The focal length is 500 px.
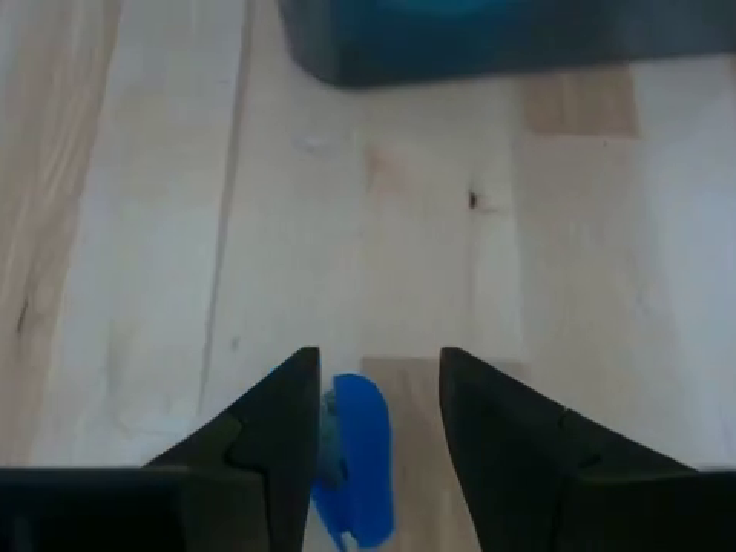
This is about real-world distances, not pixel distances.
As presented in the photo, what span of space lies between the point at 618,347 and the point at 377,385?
0.07m

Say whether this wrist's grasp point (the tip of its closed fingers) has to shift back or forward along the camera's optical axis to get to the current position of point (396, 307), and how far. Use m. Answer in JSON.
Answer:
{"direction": "forward", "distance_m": 0.034}

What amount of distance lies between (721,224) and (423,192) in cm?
9.2

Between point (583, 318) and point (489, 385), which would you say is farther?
point (583, 318)

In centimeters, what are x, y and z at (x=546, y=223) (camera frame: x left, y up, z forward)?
(-5.4, 1.6, 15.5)

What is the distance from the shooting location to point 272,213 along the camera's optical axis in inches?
5.90

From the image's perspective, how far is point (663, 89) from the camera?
0.17m

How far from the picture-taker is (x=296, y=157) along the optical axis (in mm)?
156

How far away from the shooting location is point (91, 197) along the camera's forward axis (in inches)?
5.82

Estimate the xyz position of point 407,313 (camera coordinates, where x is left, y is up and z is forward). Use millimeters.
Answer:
(-11, -11, 143)

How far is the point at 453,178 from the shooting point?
0.16m

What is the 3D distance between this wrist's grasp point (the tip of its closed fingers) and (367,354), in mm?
29

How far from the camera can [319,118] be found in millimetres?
161

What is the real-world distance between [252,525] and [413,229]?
0.11 metres

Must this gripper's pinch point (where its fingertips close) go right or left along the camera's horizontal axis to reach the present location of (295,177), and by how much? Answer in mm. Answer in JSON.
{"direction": "left", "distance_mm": 26}

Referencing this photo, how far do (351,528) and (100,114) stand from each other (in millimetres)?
146

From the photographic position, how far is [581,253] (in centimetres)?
15.3

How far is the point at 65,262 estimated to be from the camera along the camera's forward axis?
0.14 m

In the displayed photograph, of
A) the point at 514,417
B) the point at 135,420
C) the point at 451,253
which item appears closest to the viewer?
the point at 514,417

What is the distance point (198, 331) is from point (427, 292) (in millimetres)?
66

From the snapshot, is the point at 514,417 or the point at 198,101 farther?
the point at 198,101

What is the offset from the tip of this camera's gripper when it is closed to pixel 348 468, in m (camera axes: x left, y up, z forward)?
(0.008, -0.025, 0.006)

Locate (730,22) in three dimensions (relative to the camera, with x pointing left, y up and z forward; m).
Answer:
(-0.115, 0.080, 0.164)

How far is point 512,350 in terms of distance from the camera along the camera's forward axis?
0.14 meters

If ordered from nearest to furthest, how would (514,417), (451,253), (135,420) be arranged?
(514,417), (135,420), (451,253)

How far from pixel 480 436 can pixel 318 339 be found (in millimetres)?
65

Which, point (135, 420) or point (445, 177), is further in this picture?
point (445, 177)
